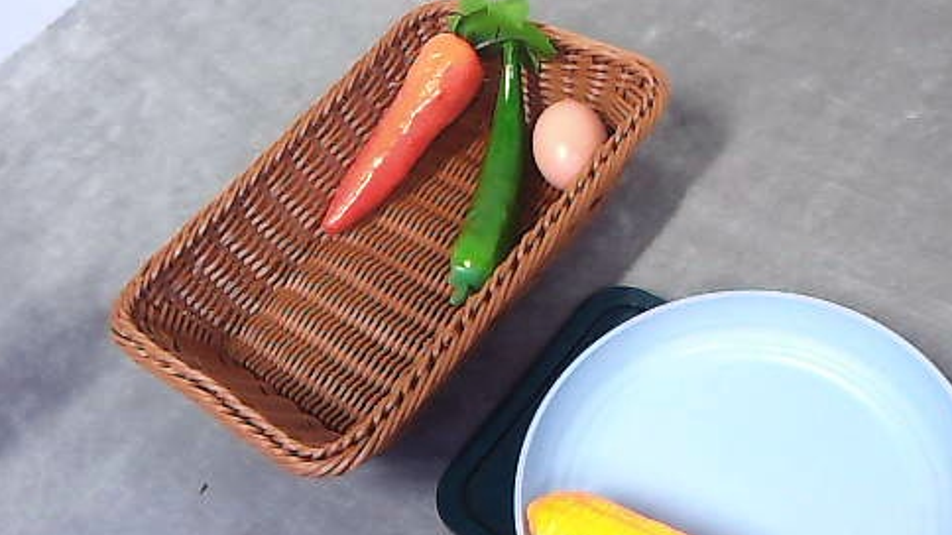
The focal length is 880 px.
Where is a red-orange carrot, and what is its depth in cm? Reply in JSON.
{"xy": [404, 126], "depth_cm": 52.3}
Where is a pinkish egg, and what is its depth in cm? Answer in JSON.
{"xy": [569, 138], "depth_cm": 49.2}
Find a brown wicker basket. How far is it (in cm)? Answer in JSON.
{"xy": [274, 284], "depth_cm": 53.2}
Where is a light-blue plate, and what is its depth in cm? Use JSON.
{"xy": [768, 421], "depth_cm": 41.9}
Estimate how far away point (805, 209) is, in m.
0.491
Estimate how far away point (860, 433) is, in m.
0.405
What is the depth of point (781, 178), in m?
0.506
